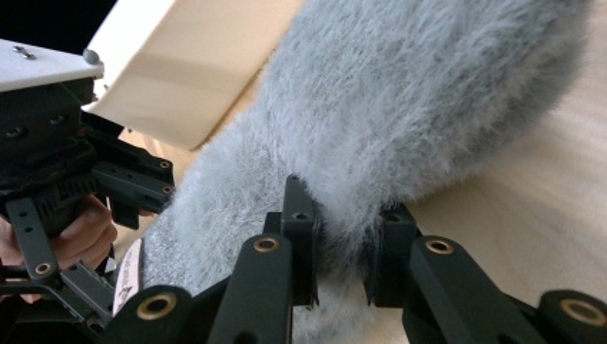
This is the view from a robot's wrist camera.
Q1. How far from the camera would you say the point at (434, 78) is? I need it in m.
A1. 0.071 m

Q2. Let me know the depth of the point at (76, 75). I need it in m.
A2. 0.167 m

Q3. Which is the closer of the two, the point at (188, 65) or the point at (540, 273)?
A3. the point at (540, 273)

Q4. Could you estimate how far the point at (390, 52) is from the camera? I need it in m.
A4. 0.077 m

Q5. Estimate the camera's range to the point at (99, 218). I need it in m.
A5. 0.220 m

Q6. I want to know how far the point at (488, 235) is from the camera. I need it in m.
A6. 0.128 m

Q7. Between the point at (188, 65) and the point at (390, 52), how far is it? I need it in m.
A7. 0.213 m

